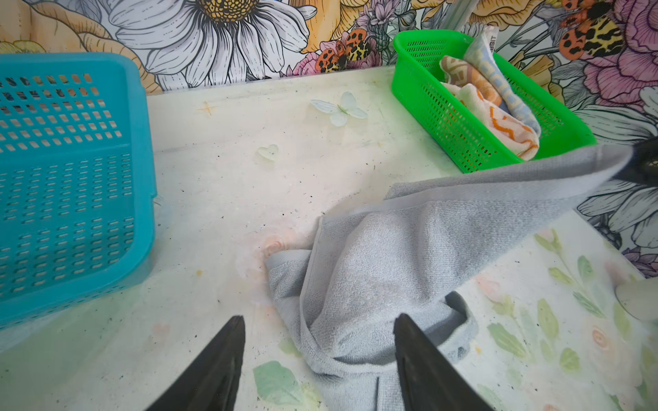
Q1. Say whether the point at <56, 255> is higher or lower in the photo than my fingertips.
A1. higher

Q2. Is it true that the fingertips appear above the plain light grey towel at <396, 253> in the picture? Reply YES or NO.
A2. NO

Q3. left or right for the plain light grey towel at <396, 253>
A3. right

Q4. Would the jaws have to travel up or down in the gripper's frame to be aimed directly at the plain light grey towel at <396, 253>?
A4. down

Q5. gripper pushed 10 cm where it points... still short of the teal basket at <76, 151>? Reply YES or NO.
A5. YES

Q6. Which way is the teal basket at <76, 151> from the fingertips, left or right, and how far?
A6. left: 31.9 cm

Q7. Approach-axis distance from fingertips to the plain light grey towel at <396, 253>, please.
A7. 12.7 cm

